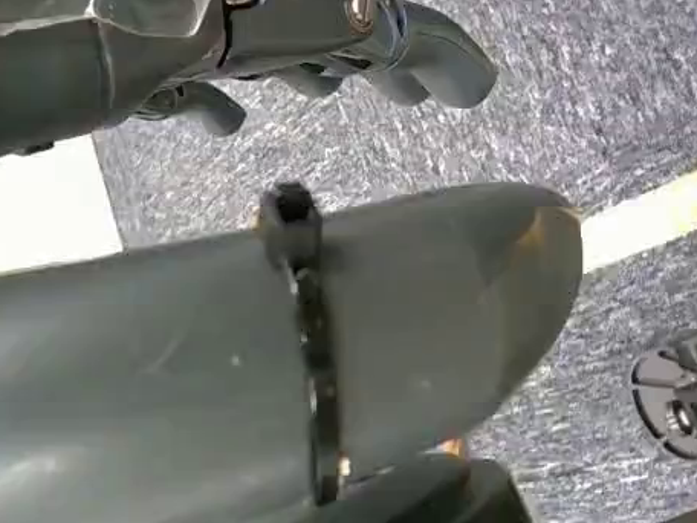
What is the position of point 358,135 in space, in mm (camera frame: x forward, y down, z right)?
(746, -144, 10)

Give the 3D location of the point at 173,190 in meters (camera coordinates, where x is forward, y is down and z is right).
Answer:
(0.981, -0.108, -0.265)

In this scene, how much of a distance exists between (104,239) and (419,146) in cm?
63.6

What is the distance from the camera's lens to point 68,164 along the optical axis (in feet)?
3.589

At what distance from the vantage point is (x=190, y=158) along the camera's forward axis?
94.5cm

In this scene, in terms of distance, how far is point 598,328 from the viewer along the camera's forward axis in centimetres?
58.8

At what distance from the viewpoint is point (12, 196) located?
3.255 ft

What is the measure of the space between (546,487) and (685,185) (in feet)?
1.021

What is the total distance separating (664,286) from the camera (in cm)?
54.6

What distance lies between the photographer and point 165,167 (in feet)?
3.247

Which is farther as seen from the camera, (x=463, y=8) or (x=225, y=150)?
(x=225, y=150)

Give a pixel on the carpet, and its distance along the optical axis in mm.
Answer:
[659, 26], 526 mm

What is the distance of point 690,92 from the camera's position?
0.516 metres

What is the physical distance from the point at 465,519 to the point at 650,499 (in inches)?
21.63

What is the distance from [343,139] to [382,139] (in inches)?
2.29

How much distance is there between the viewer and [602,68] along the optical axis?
0.558m

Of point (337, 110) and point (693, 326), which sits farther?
point (337, 110)
